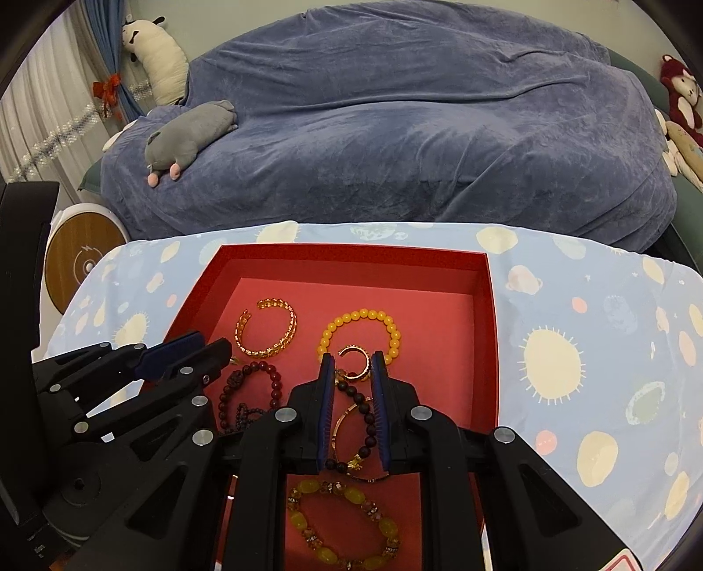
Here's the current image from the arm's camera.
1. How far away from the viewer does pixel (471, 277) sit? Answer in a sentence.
It's roughly 0.201 meters from the lens.
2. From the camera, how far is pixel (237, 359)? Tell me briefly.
0.214 meters, roughly.
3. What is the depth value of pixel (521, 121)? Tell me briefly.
Estimated at 0.598 meters.
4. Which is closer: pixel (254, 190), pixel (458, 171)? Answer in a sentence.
It's pixel (458, 171).
